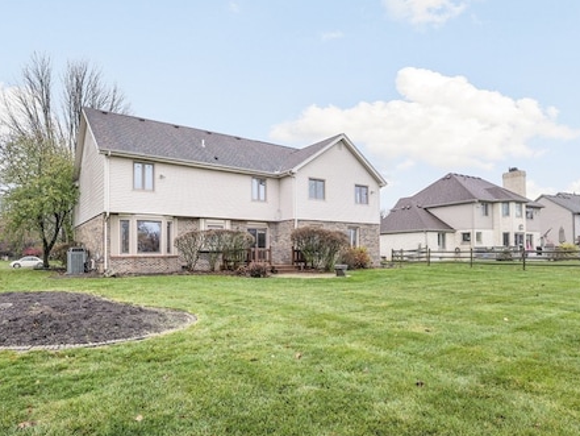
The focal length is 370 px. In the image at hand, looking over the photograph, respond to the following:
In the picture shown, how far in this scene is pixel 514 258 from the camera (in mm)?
26598

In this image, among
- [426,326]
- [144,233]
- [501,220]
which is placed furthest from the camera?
[501,220]

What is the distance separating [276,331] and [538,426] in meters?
3.25

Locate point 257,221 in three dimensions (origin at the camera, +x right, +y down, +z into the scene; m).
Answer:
(-1.80, 0.25, 19.70)

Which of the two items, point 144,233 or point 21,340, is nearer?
point 21,340

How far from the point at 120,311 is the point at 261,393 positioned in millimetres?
3985

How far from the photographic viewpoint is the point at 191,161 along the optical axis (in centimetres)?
1736

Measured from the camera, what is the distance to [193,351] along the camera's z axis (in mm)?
4338

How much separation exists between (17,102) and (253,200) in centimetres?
1847

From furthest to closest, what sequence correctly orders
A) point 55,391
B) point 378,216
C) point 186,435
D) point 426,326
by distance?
point 378,216
point 426,326
point 55,391
point 186,435

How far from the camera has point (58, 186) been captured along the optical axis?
19256 mm

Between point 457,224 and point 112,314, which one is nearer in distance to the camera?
point 112,314

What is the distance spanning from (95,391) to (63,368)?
0.89 metres

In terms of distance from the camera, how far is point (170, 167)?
17.0m

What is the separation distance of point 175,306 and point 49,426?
4788 mm

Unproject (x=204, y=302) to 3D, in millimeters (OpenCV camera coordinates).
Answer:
(-1841, 1806, 7783)

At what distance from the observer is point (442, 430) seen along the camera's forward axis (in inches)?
106

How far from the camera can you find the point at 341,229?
68.9 ft

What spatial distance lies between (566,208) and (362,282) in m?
40.4

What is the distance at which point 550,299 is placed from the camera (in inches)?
343

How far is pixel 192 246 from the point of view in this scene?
15.9 m

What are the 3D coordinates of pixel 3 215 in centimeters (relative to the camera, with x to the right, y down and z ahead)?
(-1516, -12, 1864)
